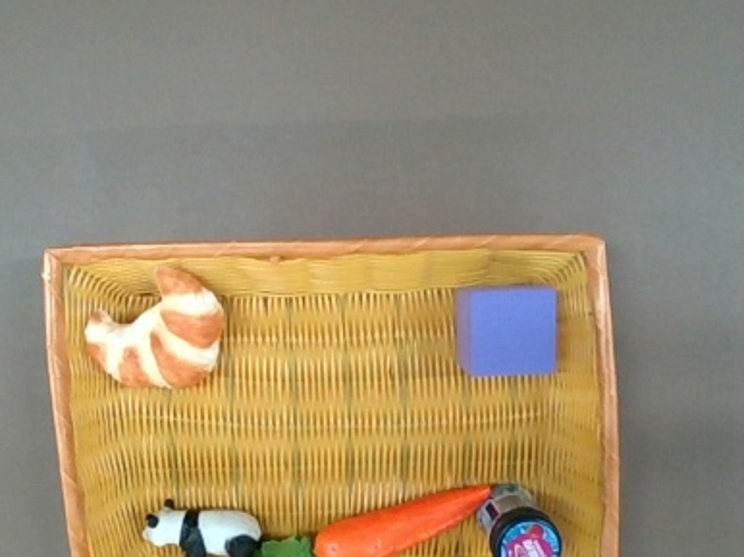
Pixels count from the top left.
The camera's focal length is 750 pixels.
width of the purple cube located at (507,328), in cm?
Around 7.0 centimeters.

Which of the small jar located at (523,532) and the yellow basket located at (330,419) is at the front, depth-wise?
The small jar.

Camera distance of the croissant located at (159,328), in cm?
Around 53.7 centimeters.

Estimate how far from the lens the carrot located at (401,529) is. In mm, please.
Around 571 millimeters.

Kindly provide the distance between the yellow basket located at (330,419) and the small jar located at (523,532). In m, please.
Around 0.172 meters.

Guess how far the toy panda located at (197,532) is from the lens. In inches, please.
Around 22.4 inches.

